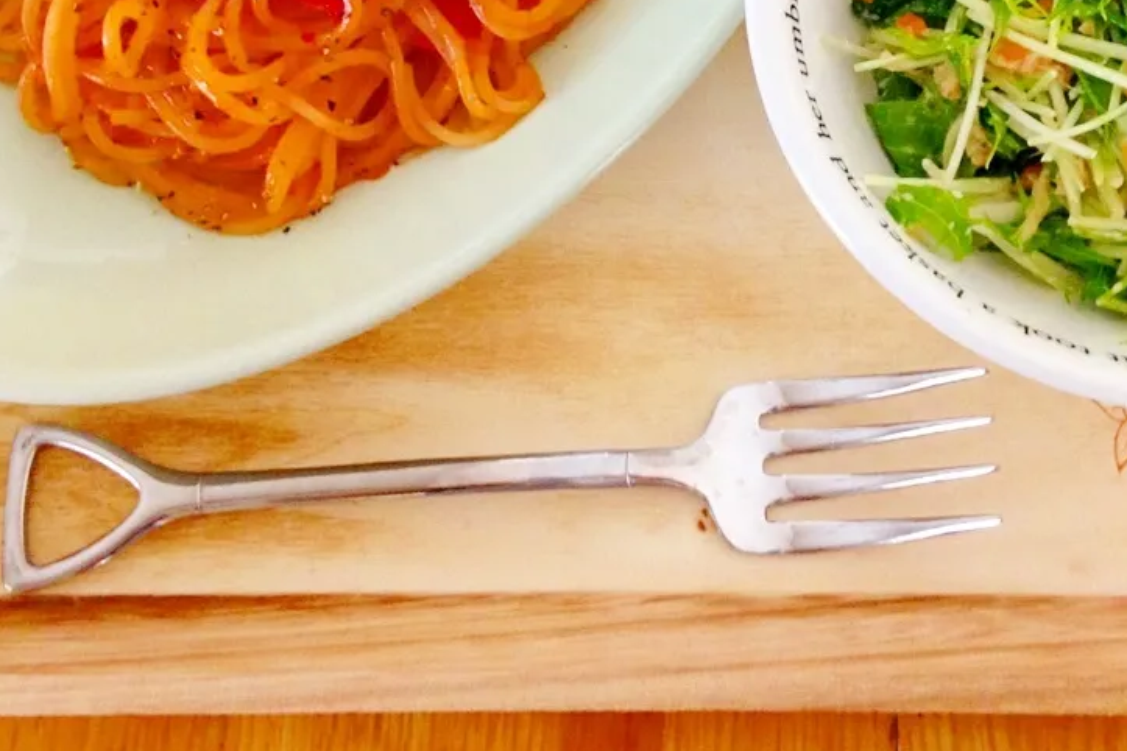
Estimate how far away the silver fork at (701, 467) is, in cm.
32.7
